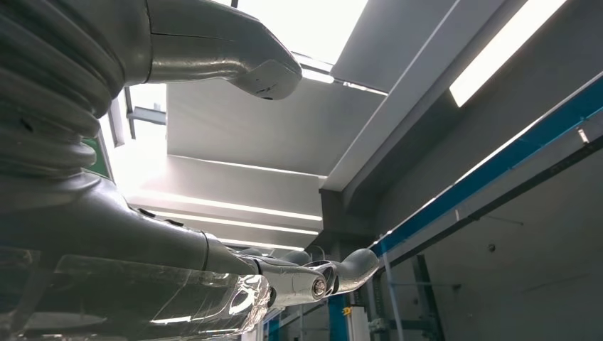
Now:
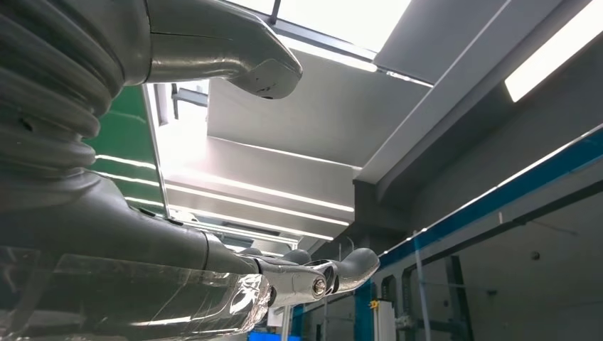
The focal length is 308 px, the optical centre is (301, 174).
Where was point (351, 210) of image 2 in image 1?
[319, 219]
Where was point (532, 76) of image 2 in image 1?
[472, 82]
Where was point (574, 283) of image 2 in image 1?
[525, 269]
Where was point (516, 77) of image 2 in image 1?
[460, 84]
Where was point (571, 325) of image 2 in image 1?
[525, 309]
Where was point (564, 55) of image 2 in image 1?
[496, 63]
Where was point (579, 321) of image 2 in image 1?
[532, 304]
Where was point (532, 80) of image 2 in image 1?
[472, 86]
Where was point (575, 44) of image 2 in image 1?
[504, 53]
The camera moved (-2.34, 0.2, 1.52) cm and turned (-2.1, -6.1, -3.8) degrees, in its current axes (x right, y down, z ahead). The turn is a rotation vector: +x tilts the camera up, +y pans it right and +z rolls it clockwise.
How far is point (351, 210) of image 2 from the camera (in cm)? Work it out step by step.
Same point in image 1: (319, 219)
Lens distortion: small
With the camera's turn undone = (319, 219) rotated by (2.1, 6.1, 3.8) degrees = (349, 210)
Parallax in x = 349 - 351 = -2 px, too small to triangulate
Estimated depth ≈ 369.3 cm
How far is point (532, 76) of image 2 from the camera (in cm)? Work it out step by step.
Same point in image 1: (472, 82)
Lens distortion: small
With the camera's turn undone = (472, 82) rotated by (2.1, 6.1, 3.8) degrees = (527, 76)
Parallax in x = 527 - 532 = -5 px, too small to triangulate
Estimated depth ≈ 167.2 cm
